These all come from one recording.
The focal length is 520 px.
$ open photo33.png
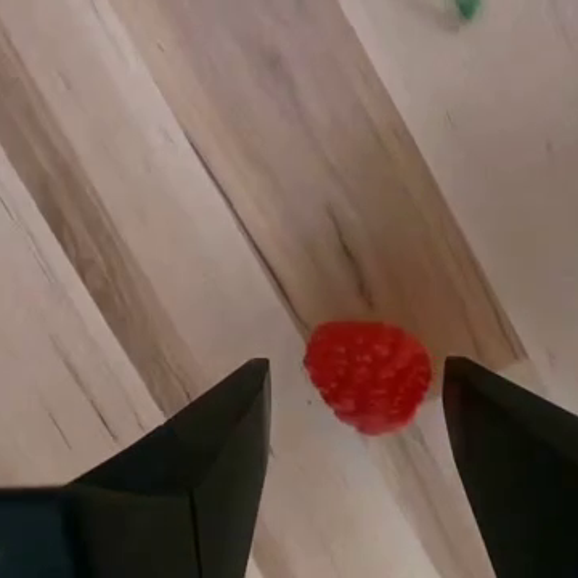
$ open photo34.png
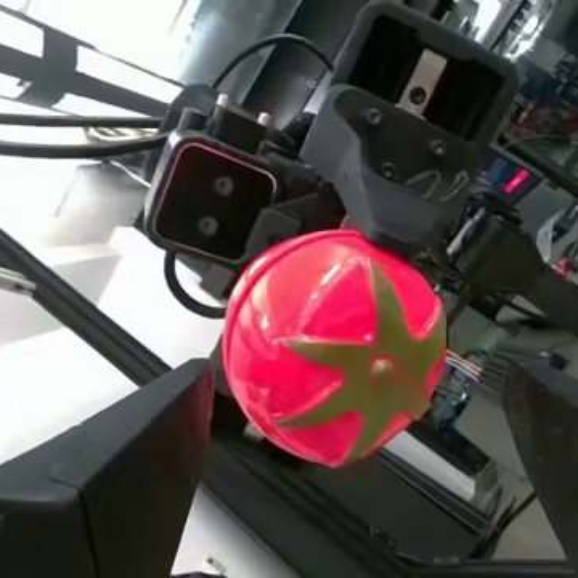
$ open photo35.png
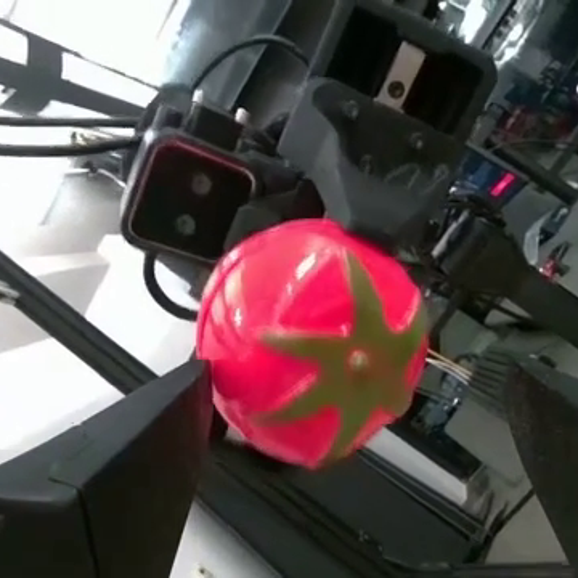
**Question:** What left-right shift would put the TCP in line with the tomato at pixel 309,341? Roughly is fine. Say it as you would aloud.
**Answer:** one centimetre to the left

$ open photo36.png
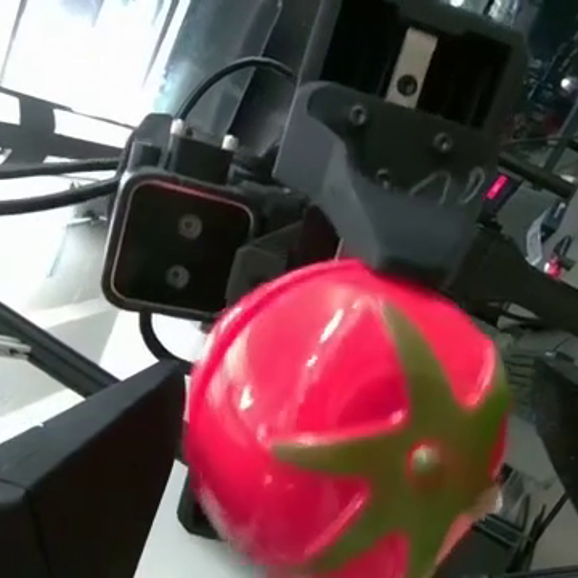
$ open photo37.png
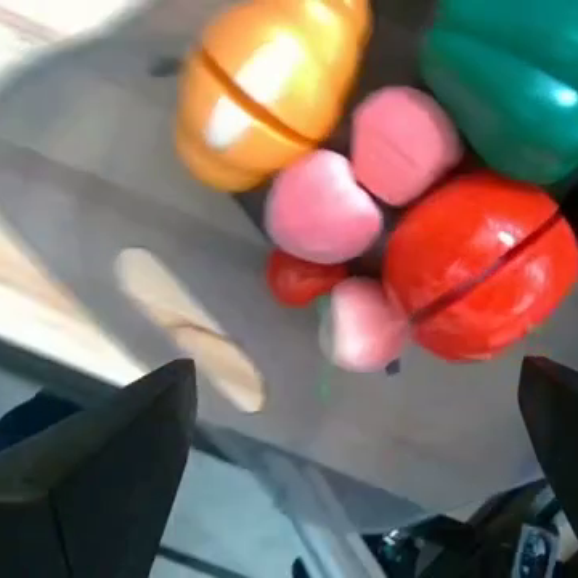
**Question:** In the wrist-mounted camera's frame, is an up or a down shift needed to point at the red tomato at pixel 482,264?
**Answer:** up

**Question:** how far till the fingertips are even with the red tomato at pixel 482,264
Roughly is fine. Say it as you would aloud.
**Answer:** three centimetres

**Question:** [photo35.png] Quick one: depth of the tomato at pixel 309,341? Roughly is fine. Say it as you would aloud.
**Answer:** ten centimetres

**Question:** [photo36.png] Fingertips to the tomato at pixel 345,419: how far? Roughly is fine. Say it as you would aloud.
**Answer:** four centimetres

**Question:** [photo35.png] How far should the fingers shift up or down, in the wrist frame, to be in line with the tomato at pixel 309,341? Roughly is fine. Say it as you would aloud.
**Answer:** one centimetre up

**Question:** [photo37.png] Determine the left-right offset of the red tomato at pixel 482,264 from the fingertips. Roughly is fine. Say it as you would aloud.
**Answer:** three centimetres to the right

